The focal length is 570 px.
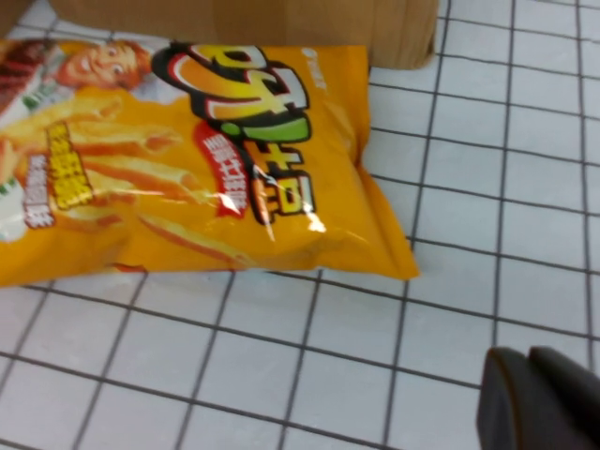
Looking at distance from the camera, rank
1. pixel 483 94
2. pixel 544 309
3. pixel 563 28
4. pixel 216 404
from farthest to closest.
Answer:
pixel 563 28 > pixel 483 94 > pixel 544 309 > pixel 216 404

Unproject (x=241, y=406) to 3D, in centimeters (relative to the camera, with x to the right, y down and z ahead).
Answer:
(-2.8, 8.3, 28.1)

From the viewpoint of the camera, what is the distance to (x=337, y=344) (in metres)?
0.297

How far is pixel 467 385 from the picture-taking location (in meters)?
0.285

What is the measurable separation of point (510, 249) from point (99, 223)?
0.221 metres

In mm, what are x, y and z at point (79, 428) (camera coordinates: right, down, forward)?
(-106, 93, 277)

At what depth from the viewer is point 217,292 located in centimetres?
31.2

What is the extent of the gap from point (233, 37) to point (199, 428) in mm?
261

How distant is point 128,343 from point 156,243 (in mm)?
57

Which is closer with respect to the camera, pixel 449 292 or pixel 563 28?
pixel 449 292

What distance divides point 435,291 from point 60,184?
19.8 cm

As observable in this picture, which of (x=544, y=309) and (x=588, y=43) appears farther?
(x=588, y=43)

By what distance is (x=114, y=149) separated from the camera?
0.885 feet

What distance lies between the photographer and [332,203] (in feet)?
0.931

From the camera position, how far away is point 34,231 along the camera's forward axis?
10.15 inches

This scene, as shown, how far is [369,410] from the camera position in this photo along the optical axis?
0.280m

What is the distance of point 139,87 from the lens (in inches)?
11.35

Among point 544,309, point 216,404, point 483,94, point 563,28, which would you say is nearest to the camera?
point 216,404

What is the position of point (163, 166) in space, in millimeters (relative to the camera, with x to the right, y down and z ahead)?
(-64, -34, 270)

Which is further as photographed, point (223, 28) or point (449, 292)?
point (223, 28)

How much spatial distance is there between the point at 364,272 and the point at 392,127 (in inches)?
4.61

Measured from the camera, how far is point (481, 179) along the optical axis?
1.151 feet

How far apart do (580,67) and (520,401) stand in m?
0.378
